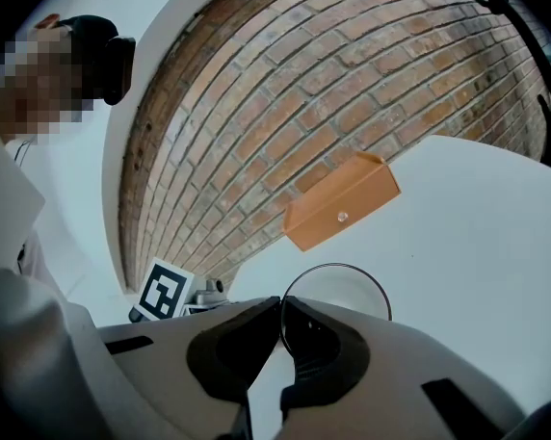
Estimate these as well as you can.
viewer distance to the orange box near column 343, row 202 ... 25.3cm
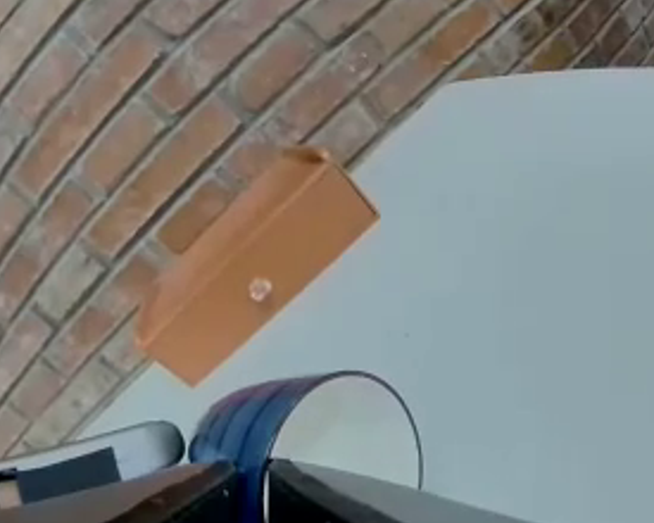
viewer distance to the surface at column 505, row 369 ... 15.9cm
